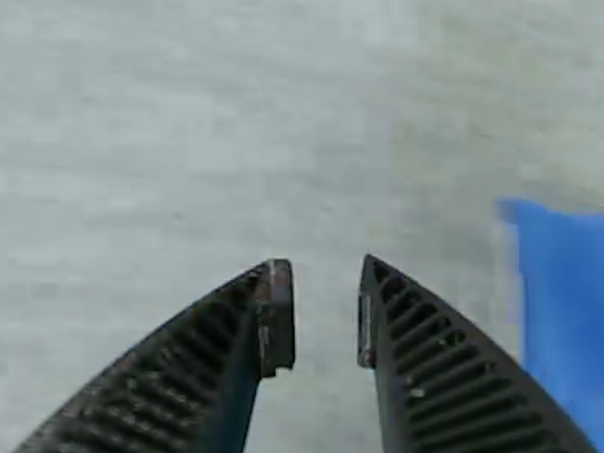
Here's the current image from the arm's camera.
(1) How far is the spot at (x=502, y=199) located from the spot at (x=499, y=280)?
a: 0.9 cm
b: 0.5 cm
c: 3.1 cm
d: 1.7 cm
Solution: c: 3.1 cm
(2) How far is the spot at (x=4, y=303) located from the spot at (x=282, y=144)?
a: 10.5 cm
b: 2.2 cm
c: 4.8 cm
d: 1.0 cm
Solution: a: 10.5 cm
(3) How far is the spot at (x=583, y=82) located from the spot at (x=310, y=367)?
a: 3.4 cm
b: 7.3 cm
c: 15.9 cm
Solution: c: 15.9 cm
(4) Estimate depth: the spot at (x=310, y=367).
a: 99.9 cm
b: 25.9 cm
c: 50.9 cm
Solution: b: 25.9 cm
